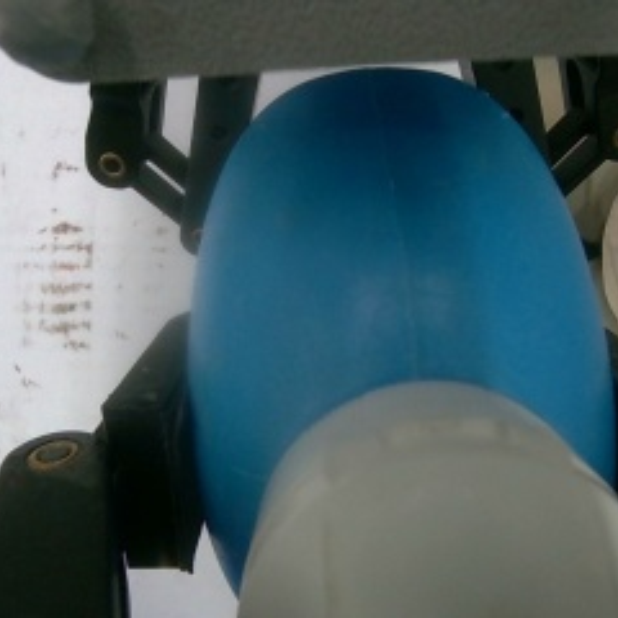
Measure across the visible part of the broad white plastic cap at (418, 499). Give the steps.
Physical span ~ 3.5 cm
Edge pixels: (266, 499), (616, 499)
Span in the image = 616 - 266 = 350 px
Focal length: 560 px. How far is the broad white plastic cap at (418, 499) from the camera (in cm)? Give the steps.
Distance from the camera = focal length * physical span / span in the image = 560 * 3.5 / 350 = 5.6 cm
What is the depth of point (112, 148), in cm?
10.1
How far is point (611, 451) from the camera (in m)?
0.077
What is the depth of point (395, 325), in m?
0.067
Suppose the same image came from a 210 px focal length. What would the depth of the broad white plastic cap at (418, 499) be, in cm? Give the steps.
Distance from the camera = focal length * physical span / span in the image = 210 * 3.5 / 350 = 2.1 cm
